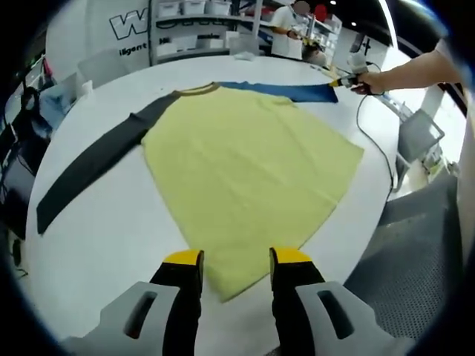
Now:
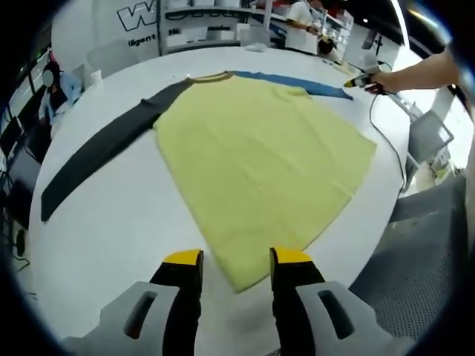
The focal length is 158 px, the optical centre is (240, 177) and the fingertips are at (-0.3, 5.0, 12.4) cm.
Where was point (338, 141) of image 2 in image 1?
[322, 149]
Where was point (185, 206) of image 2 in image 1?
[172, 221]
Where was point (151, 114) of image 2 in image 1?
[139, 129]
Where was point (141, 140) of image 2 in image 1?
[130, 156]
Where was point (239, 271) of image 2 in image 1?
[226, 281]
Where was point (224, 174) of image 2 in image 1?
[209, 189]
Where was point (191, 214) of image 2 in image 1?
[179, 228]
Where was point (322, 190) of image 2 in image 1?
[305, 201]
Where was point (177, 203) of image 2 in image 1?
[165, 218]
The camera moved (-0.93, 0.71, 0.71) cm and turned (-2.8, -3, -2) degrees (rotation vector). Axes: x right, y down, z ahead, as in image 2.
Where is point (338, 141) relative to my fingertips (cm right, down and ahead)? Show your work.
Same point in image 1: (322, 149)
Lens distortion: too large to triangulate
Estimated depth ≈ 23.7 cm
Right of the camera ≈ 17.3 cm
Down from the camera ≈ -6.5 cm
From the fingertips = (right, down, depth) − fingertips = (17.3, -6.5, 23.7) − (-0.3, 5.0, 12.4) = (17.6, -11.5, 11.3) cm
Would the fingertips close on that exact spot? no
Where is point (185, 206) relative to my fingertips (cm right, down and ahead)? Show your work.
Same point in image 1: (172, 221)
Lens distortion: small
Without the rotation = (172, 221) rotated by (2.8, 3, 2) degrees = (181, 210)
Shift in x = 181 − 185 = -4 px, too small to triangulate
Estimated depth ≈ 15.1 cm
Right of the camera ≈ -5.6 cm
Down from the camera ≈ 2.9 cm
From the fingertips = (right, down, depth) − fingertips = (-5.6, 2.9, 15.1) − (-0.3, 5.0, 12.4) = (-5.3, -2.1, 2.7) cm
Would the fingertips close on that exact spot? no
